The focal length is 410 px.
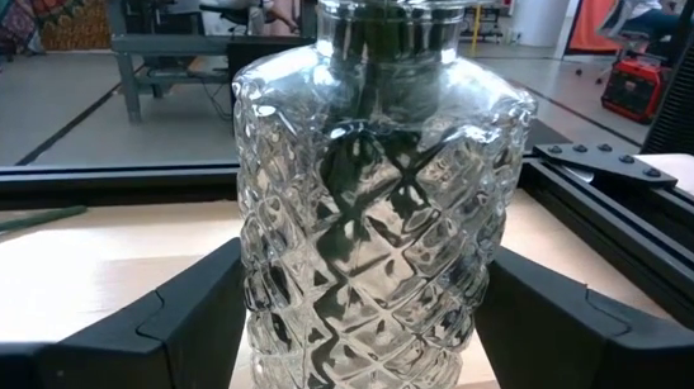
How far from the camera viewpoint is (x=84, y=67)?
3604 mm

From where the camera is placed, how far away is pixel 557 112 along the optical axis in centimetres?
311.8

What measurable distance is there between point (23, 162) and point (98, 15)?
254.5 cm

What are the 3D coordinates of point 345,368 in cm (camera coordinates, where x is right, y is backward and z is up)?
(0.0, -8.8, -3.7)

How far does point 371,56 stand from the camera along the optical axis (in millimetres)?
73

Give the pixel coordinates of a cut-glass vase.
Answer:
(367, 193)

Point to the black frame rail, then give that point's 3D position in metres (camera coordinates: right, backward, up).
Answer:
(643, 233), at (0.154, -0.220, -0.020)

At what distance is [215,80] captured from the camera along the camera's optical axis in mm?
2604

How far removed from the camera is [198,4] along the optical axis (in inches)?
100.73

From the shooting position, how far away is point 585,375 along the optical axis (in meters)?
0.07

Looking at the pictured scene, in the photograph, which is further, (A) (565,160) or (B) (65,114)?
(B) (65,114)

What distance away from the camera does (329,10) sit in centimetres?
7.3

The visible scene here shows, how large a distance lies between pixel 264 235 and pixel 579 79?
467.0 cm

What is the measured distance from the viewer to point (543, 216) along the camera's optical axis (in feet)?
0.85

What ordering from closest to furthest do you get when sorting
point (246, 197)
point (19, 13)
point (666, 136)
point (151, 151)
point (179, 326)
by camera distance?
point (179, 326)
point (246, 197)
point (666, 136)
point (151, 151)
point (19, 13)

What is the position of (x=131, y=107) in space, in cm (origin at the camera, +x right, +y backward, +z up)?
(-138.2, -255.0, 56.0)

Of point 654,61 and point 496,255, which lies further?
point 654,61

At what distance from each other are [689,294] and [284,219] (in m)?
0.20

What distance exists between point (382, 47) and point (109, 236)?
0.665 feet
